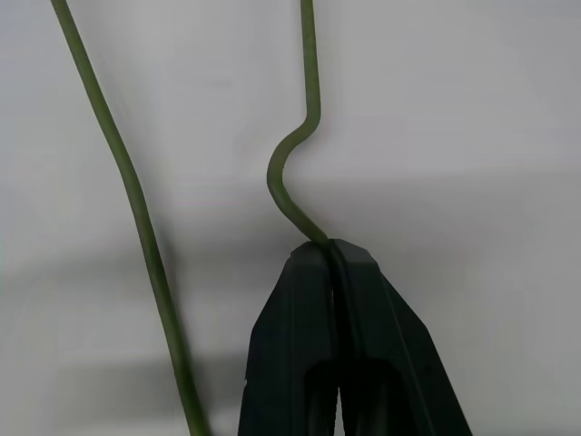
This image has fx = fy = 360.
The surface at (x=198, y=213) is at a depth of 10.3 cm.
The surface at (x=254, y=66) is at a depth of 11.2 cm.
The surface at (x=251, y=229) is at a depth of 10.4 cm.
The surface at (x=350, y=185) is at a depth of 10.8 cm.
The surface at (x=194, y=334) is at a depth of 9.9 cm.
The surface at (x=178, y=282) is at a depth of 10.1 cm.
